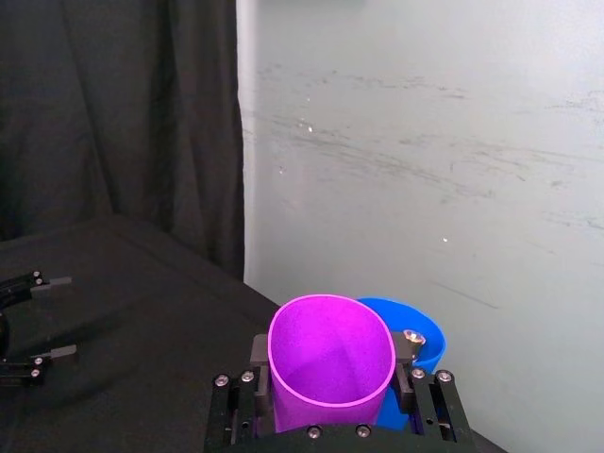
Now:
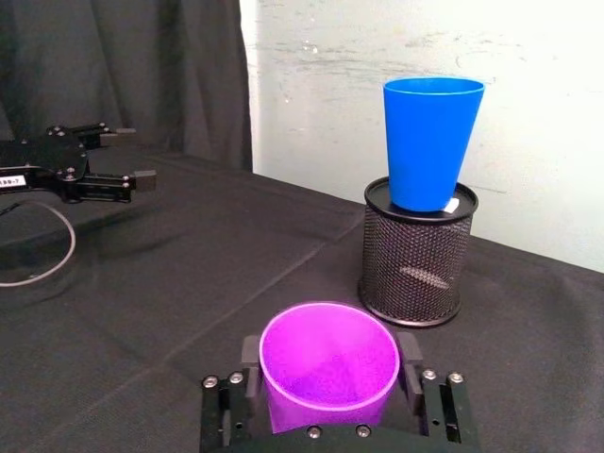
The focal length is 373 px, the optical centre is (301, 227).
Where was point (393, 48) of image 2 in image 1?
[386, 142]
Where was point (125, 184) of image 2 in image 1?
[35, 372]
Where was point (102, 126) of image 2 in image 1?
[34, 277]
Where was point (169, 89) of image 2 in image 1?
[159, 158]
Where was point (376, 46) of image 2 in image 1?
[370, 136]
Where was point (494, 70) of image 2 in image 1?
[489, 183]
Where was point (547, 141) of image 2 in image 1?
[544, 266]
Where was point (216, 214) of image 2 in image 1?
[169, 342]
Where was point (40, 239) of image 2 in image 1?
out of view
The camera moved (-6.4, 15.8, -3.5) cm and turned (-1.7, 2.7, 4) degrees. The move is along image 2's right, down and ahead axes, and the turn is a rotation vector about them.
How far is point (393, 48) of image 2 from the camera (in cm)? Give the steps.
Match in image 1: (386, 142)
Lens distortion: small
Without the rotation = (386, 142) rotated by (1.7, -2.7, -4) degrees = (362, 126)
Parallax in y = 126 - 48 = 78 px
Pixels from centre = 126 - 227 = -101 px
Depth = (focal length * move down - pixels from centre * move ahead) / parallax = (373 * 15.8 - (-101) * (-3.5)) / 78 = (5893.4 - 353.5) / 78 = 5539.9 / 78 = 71.0 cm
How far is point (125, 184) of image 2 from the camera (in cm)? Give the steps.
Match in image 1: (35, 372)
Lens distortion: small
Without the rotation = (35, 372) rotated by (1.7, -2.7, -4) degrees = (22, 383)
Parallax in y = 383 - 184 = 199 px
Pixels from centre = 383 - 227 = 156 px
Depth = (focal length * move down - pixels from centre * move ahead) / parallax = (373 * 15.8 - 156 * (-3.5)) / 199 = (5893.4 - (-546)) / 199 = 6439.4 / 199 = 32.4 cm
